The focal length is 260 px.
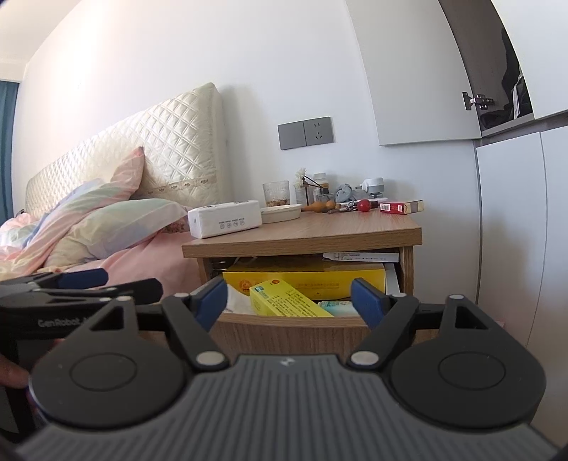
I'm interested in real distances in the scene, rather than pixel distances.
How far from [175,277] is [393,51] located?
0.893m

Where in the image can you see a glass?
[275, 193]

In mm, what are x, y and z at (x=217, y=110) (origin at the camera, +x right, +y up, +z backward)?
(-240, 371, -822)

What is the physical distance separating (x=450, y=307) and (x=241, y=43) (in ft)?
3.400

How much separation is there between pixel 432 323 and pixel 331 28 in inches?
37.61

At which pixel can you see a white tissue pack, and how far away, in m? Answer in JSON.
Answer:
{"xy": [224, 218], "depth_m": 0.505}

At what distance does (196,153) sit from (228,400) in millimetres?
821

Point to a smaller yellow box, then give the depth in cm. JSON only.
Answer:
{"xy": [284, 300], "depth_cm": 34.4}

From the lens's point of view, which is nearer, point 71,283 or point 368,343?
point 368,343

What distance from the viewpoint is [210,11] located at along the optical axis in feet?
2.695

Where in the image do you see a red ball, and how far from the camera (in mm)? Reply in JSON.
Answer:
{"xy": [364, 205], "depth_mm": 577}

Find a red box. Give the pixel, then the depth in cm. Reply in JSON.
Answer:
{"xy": [398, 207], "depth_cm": 47.2}

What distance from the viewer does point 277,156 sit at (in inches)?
33.47

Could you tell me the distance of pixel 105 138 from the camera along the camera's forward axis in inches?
35.87

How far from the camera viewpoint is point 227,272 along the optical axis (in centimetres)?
44.4

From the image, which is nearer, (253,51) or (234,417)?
(234,417)

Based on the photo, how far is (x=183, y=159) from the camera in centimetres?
78.3

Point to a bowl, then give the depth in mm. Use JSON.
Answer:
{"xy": [280, 213], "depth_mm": 607}

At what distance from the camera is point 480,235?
0.705 metres

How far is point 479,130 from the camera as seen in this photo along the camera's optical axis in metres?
0.633

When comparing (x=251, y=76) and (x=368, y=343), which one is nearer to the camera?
(x=368, y=343)

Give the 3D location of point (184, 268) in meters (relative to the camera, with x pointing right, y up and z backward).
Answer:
(-0.235, -0.112, -0.557)

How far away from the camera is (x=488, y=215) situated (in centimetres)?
64.0
